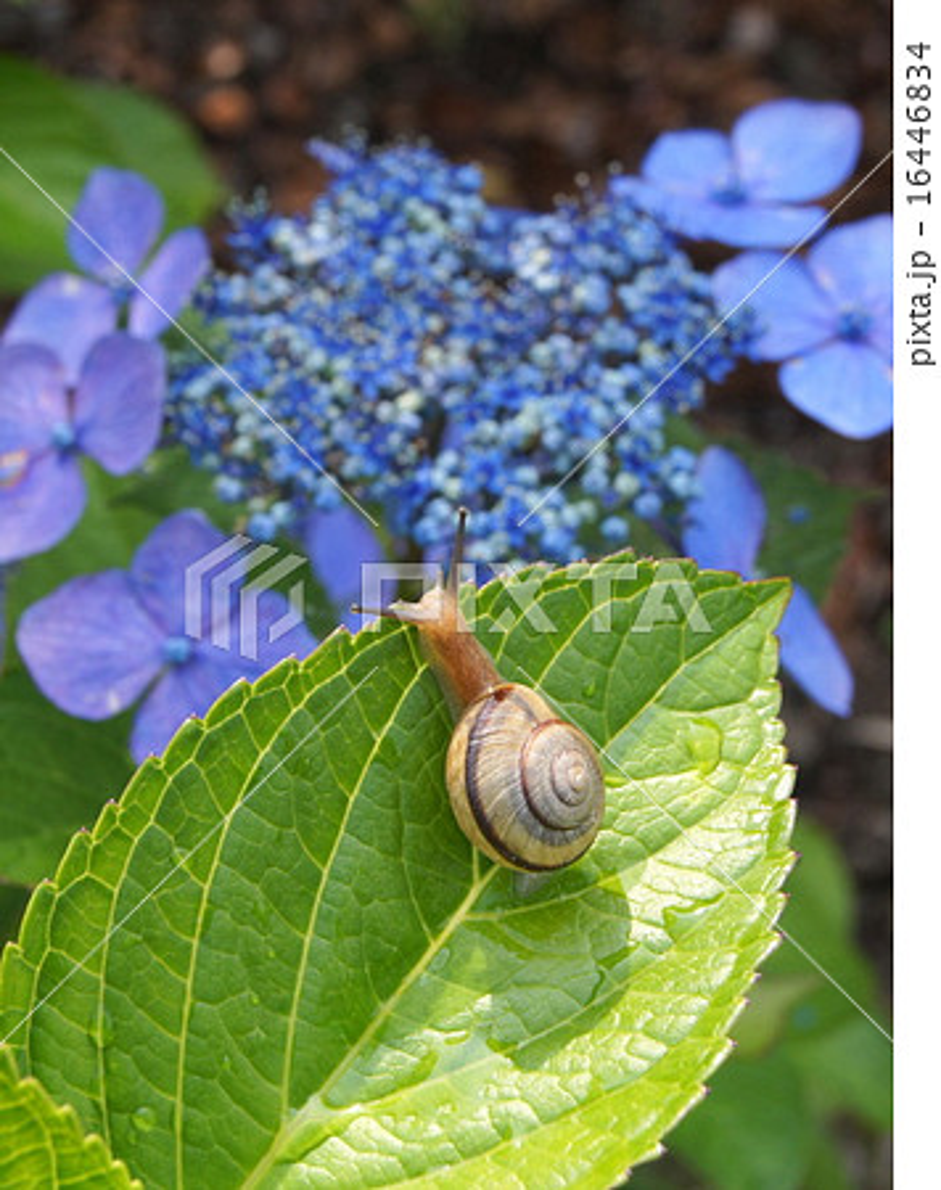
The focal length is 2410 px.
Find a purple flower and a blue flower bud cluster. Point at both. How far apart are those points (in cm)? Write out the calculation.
Purple flower: pixel (154, 635), depth ≈ 34.6 cm
Blue flower bud cluster: pixel (450, 358), depth ≈ 34.3 cm
Difference in the image plane ≈ 5.8 cm
Depth difference = 34.6 - 34.3 = 0.3 cm
Straight-line distance = √(difference in the image plane² + depth difference²) = √(5.8² + 0.3²) = 5.8 cm
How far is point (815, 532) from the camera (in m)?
0.38
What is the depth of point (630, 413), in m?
0.34
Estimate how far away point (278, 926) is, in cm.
29.8
